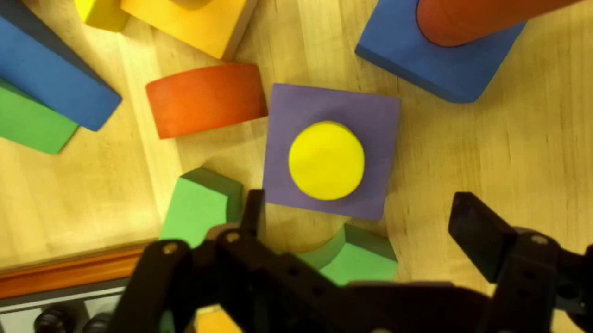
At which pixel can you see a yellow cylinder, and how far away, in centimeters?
(326, 160), 16.8 centimeters

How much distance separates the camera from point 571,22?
211 millimetres

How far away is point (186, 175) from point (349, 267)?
0.123 metres

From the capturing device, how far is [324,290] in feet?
0.274

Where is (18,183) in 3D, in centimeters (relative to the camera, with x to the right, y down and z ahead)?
(-22.8, 1.4, 27.9)

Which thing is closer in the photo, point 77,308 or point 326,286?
point 326,286

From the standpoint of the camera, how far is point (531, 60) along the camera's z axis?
218 mm

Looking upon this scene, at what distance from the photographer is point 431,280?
25.5 centimetres

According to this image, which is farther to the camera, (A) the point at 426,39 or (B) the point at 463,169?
(B) the point at 463,169

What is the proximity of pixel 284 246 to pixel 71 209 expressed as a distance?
177 mm

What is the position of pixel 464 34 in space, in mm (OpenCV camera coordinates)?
(76, -60, 154)

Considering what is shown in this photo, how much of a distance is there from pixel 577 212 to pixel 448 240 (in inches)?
3.39

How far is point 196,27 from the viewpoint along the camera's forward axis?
213 mm

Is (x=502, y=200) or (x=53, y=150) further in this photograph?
(x=53, y=150)

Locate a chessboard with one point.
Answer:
[70, 275]

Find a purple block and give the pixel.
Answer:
[377,147]

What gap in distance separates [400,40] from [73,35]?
23.0cm

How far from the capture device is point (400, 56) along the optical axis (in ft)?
0.628

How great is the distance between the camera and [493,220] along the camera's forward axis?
12.9cm

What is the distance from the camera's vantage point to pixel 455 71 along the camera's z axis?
19.0cm

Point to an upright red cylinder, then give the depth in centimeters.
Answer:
(456,21), 14.4 centimeters
